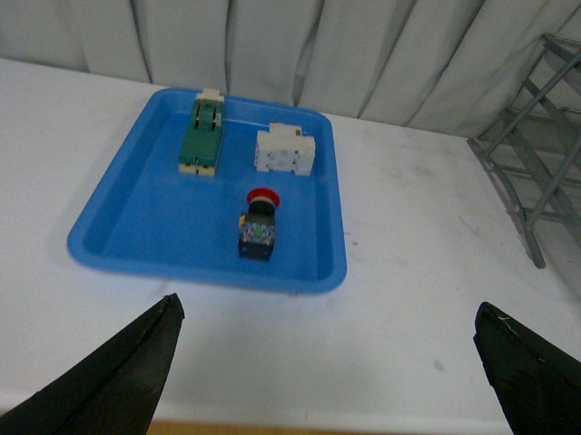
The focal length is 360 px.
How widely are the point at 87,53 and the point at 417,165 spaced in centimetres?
52.6

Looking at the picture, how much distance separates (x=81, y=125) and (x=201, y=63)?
0.195 metres

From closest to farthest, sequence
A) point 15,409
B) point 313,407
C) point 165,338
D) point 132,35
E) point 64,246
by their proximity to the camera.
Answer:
1. point 15,409
2. point 165,338
3. point 313,407
4. point 64,246
5. point 132,35

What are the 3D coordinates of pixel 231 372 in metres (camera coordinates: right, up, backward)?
(-0.048, -0.124, -0.299)

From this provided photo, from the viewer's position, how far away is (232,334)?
1.055ft

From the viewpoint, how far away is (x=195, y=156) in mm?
435

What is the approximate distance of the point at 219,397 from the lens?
0.933 ft

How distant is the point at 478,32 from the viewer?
0.493m

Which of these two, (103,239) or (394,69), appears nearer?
(103,239)

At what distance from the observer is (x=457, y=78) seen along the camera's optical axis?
548mm

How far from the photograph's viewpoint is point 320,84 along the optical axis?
56.8cm

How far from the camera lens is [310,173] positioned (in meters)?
0.485

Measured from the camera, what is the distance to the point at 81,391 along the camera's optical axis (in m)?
0.064

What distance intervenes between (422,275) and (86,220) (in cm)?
35.4

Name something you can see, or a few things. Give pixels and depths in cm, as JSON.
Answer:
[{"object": "button", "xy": [259, 224], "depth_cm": 37.4}, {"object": "blue tray", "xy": [127, 226], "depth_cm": 38.2}, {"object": "white block", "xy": [285, 151], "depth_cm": 46.2}, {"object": "green block", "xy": [201, 136], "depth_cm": 45.9}]

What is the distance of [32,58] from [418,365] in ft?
2.214

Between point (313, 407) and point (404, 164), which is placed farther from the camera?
point (404, 164)

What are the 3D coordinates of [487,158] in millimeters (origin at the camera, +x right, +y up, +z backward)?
(323, 106, -589)
